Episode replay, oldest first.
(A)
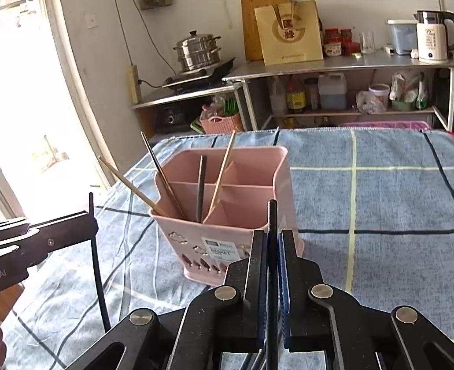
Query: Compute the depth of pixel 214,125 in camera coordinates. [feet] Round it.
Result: 5 feet
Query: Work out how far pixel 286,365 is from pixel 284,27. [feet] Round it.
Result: 4 feet
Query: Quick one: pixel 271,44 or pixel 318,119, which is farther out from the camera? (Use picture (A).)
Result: pixel 318,119
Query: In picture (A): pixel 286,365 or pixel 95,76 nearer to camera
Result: pixel 286,365
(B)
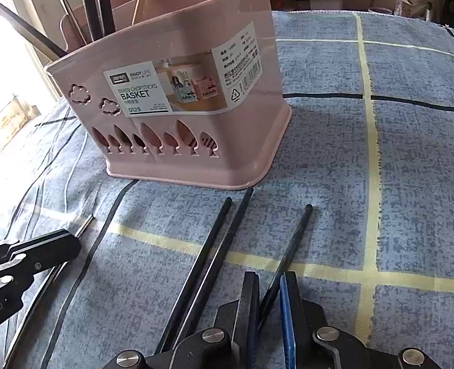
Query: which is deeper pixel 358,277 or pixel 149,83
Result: pixel 149,83
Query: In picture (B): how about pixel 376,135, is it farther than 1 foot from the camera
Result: no
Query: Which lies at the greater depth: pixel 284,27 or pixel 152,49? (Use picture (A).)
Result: pixel 152,49
